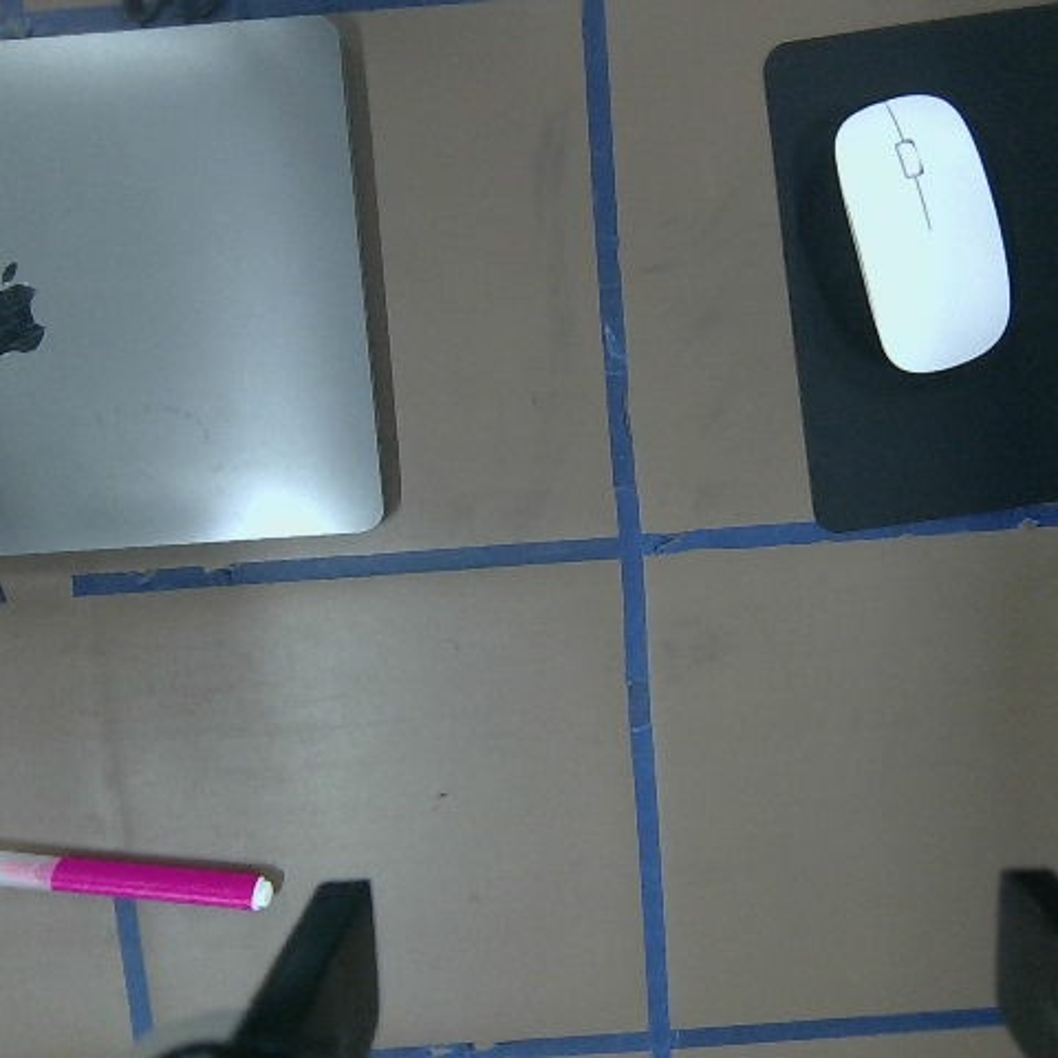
Question: How wide is the mouse, so I know how far to open the claw?
Answer: 0.059 m.

Question: Straight-line distance, the notebook seen at x=117, y=289 to the pen seen at x=126, y=880?
Answer: 0.266 m.

Question: Work out how far the mouse is from the camera's viewpoint.
Answer: 0.412 m.

Question: I'm curious how long the mouse is.
Answer: 0.113 m.

